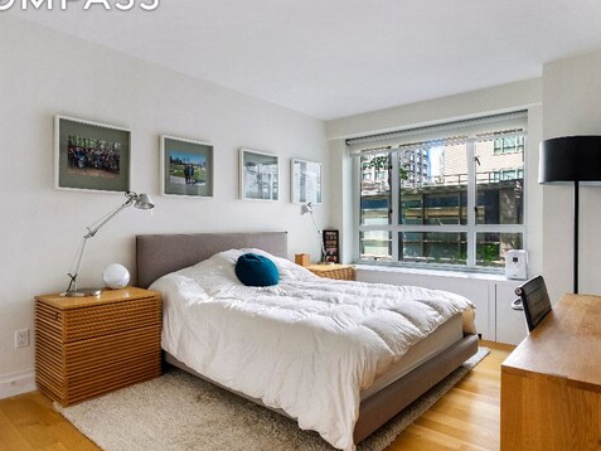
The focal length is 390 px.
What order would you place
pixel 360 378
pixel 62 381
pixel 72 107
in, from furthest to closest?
pixel 72 107 → pixel 62 381 → pixel 360 378

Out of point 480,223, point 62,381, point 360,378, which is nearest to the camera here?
point 360,378

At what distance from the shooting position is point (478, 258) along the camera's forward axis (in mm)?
4182

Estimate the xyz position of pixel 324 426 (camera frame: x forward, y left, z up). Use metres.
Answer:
(1.81, -0.12, -0.94)

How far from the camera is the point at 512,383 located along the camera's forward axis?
1.02 metres

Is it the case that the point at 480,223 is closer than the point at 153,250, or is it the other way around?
the point at 153,250

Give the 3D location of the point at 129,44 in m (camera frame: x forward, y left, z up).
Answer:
(3.17, 1.33, 1.42)

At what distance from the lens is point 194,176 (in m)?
3.78

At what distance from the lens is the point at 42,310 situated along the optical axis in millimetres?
2764

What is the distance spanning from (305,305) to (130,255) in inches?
65.8

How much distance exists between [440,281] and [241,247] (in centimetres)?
212

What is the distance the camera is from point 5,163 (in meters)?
2.76

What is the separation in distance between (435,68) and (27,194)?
3.34 metres

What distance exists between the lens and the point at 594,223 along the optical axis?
295cm

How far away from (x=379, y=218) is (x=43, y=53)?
12.4ft

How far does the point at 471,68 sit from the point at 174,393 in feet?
11.6

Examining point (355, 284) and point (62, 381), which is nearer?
point (62, 381)

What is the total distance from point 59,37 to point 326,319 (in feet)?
9.21

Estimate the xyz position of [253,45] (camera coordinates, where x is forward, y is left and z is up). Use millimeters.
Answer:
(3078, 353, 1406)

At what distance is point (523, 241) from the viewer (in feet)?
12.5

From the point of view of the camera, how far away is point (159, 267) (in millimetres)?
3386

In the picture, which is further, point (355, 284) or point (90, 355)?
point (355, 284)

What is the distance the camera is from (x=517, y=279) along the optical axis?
3573mm
